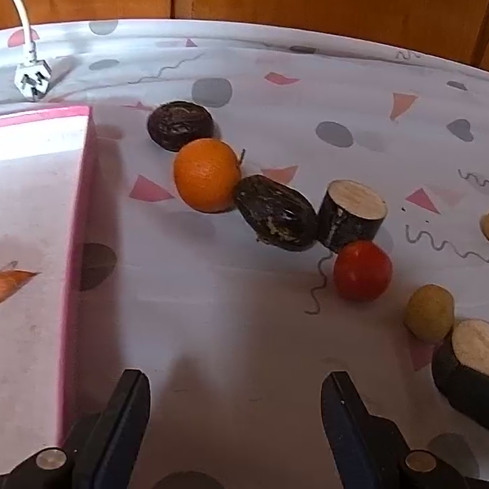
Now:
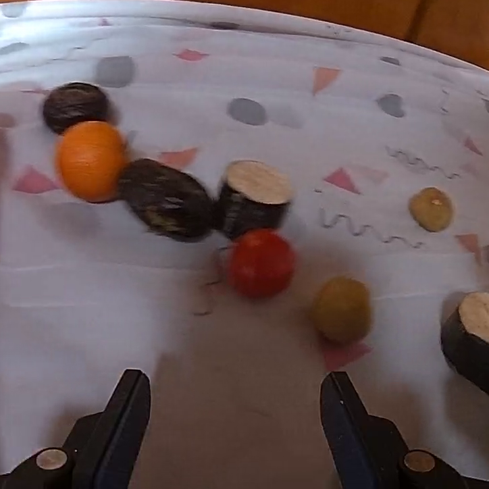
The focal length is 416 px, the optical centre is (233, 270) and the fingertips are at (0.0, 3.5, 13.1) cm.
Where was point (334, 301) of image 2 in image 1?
[423, 305]
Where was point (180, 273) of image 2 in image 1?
[290, 277]
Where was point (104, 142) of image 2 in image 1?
[220, 158]
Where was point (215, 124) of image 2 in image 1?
[308, 145]
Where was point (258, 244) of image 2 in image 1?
[359, 254]
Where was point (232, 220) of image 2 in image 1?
[333, 233]
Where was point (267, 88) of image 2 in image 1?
[351, 112]
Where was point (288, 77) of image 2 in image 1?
[369, 101]
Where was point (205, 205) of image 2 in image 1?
[310, 219]
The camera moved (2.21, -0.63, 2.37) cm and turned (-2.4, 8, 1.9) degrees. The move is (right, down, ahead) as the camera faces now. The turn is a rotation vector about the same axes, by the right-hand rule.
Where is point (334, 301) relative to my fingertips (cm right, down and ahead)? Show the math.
Same point in image 1: (423, 305)
Lens distortion: too large to triangulate
Depth by eye ≈ 16.3 cm
Right of the camera = (x − centre x) × depth / focal length = (334 − 233) × 16.3 / 416 = 4.0 cm
Down from the camera = (y − centre y) × depth / focal length = (301 − 270) × 16.3 / 416 = 1.2 cm
Offset = (right, down, depth) − fingertips = (4.0, 1.2, 16.3) − (0.0, 3.5, 13.1) = (4.0, -2.3, 3.2) cm
Between the fingers? no
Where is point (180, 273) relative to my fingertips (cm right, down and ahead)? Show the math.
Same point in image 1: (290, 277)
Lens distortion: small
Without the rotation = (290, 277) rotated by (2.4, -8, -1.9) degrees = (231, 259)
Shift in x = 231 − 180 = 51 px
Pixels from centre = 231 − 233 = -2 px
Depth = (focal length × move right − pixels from centre × move ahead) / shift = (416 × 2.21 − (-2) × 2.37) / 51 = (919.36 − (-4.74)) / 51 = 924.1 / 51 = 18.1 cm
Right of the camera = (x − centre x) × depth / focal length = (180 − 233) × 18.1 / 416 = -2.3 cm
Down from the camera = (y − centre y) × depth / focal length = (273 − 270) × 18.1 / 416 = 0.1 cm
Offset = (right, down, depth) − fingertips = (-2.3, 0.1, 18.1) − (0.0, 3.5, 13.1) = (-2.3, -3.4, 5.0) cm
Between the fingers? no
